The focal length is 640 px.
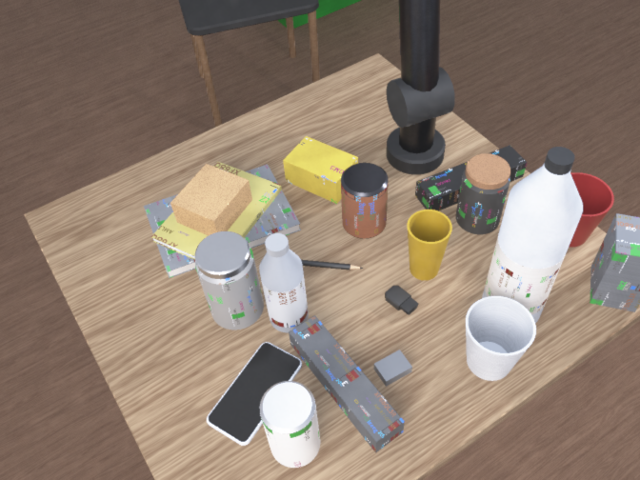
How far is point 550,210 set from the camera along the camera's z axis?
0.744 m

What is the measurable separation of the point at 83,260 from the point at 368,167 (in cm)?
49.3

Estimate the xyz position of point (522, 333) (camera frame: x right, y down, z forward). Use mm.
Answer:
(273, 127, 861)

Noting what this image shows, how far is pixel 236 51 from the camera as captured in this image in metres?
2.710

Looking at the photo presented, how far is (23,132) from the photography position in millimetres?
2452

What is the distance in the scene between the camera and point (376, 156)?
46.31 inches

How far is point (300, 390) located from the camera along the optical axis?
0.762m

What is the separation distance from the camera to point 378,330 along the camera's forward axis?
0.947 metres

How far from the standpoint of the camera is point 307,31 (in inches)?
109.29

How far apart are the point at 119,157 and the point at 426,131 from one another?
1.552 m

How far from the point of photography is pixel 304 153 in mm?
1113

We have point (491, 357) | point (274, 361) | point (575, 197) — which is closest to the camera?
point (575, 197)

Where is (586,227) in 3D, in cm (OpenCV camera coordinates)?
(40.6, -2.0, 97.1)

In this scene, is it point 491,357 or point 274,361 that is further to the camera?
point 274,361

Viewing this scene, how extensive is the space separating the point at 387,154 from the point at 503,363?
1.545 ft

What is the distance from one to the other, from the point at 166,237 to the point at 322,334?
12.63 inches

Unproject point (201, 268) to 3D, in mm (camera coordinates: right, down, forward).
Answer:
(-159, 38, 856)

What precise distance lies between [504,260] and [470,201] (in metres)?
0.178

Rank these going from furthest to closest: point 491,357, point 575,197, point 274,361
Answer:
point 274,361
point 491,357
point 575,197

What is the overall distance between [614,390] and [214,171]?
1245 millimetres

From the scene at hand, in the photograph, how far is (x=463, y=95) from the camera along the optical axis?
2.457 metres

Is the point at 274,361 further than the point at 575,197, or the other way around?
the point at 274,361
